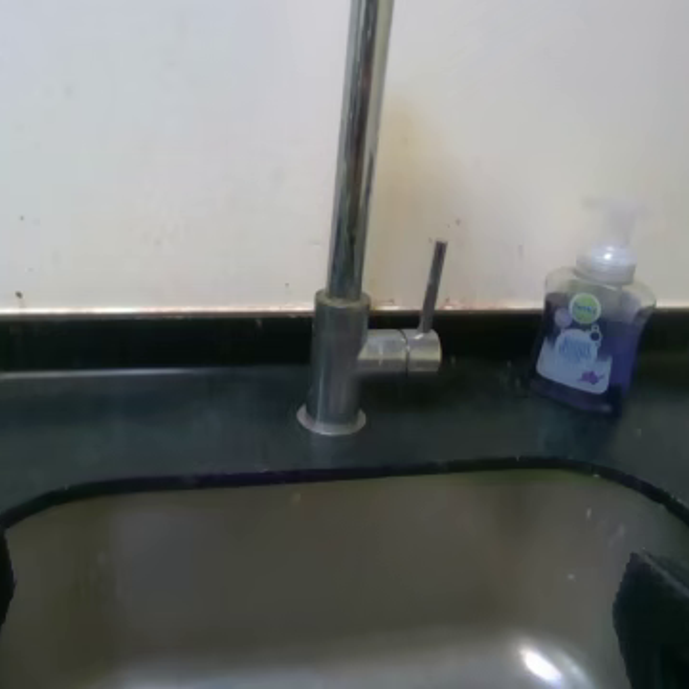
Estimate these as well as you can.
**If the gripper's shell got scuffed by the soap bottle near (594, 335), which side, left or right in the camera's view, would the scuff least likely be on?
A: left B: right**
A

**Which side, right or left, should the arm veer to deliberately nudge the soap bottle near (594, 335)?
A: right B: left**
A

